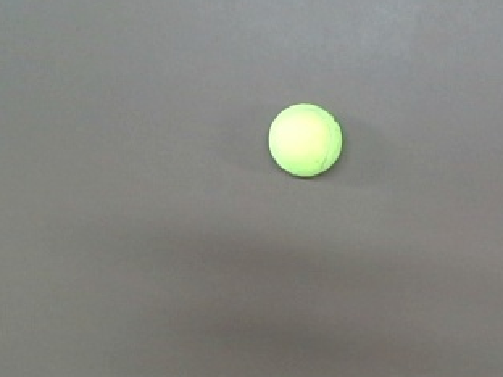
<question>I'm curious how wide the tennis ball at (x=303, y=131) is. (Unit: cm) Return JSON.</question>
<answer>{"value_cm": 6.5}</answer>
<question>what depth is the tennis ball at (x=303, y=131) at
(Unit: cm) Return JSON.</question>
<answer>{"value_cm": 55.5}</answer>
